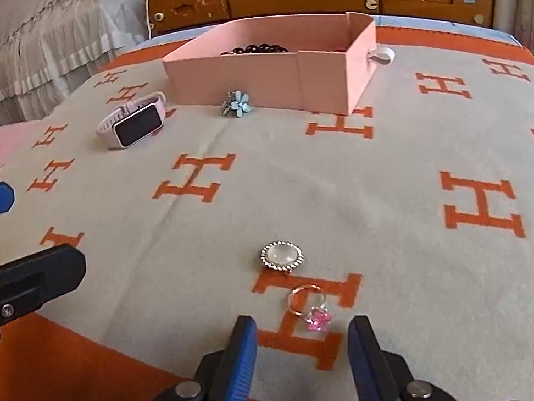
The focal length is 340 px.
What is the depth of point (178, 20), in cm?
96.7
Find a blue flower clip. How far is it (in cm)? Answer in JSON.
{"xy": [237, 103], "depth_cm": 24.4}
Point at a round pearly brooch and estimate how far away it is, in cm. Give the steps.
Location: (281, 255)
Edges: (260, 250), (303, 261)
Size in the image = sqrt((303 - 260)^2 + (261 - 250)^2) = 44 px
Real size ≈ 2.0 cm
Distance = focal length * real size / size in the image = 340 * 2.0 / 44 = 15.5 cm
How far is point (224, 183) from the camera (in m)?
0.20
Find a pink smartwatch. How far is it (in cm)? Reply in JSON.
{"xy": [131, 125], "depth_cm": 24.1}
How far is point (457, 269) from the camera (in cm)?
14.2
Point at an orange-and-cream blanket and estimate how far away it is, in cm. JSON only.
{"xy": [411, 200], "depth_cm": 17.2}
